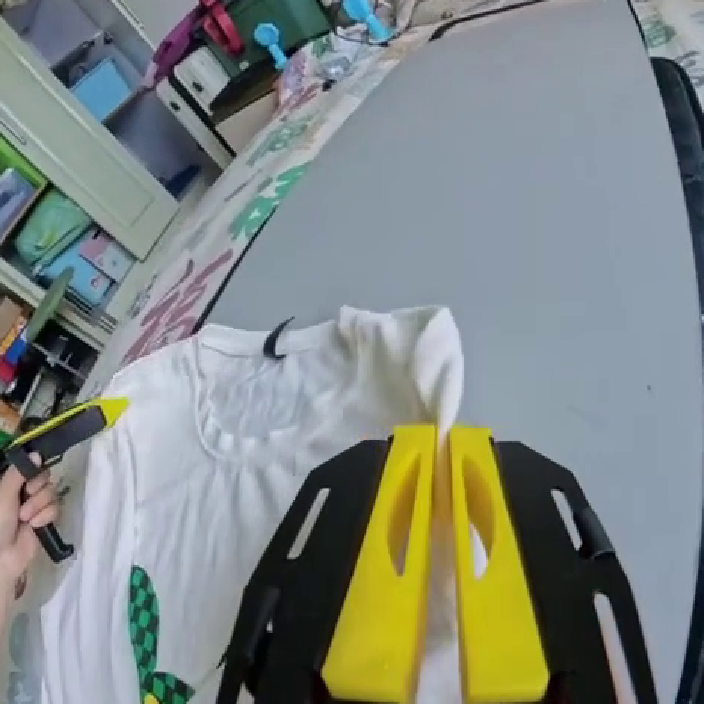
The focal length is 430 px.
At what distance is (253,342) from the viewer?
53.2 centimetres

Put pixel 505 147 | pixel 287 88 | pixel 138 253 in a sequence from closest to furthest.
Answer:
pixel 505 147, pixel 287 88, pixel 138 253

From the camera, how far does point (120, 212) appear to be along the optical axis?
9.247ft

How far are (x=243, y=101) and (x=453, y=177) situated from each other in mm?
1853

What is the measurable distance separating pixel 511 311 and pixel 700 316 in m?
0.152

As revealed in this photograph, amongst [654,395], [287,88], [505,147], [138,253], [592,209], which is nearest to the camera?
[654,395]

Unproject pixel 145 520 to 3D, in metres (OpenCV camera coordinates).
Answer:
(-0.262, 0.191, 0.476)

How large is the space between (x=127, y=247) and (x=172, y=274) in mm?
2309

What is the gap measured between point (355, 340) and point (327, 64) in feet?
4.858

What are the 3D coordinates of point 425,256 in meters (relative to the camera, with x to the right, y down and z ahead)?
(0.074, -0.103, 0.449)

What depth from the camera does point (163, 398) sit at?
55.2 cm

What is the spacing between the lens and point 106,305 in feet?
9.275

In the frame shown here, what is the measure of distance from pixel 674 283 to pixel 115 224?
3287 millimetres

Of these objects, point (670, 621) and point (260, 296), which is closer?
point (670, 621)

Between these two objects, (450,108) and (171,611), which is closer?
(171,611)

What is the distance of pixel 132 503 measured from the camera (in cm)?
49.3

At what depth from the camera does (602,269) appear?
0.316 metres

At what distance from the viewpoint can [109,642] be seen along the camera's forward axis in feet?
1.294

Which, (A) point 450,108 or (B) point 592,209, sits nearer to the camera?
(B) point 592,209

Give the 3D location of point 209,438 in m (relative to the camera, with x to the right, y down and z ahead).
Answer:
(-0.167, 0.093, 0.480)

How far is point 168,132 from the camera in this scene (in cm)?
312.0

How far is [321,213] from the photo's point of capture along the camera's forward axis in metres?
0.662

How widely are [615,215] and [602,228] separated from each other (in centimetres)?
2.3
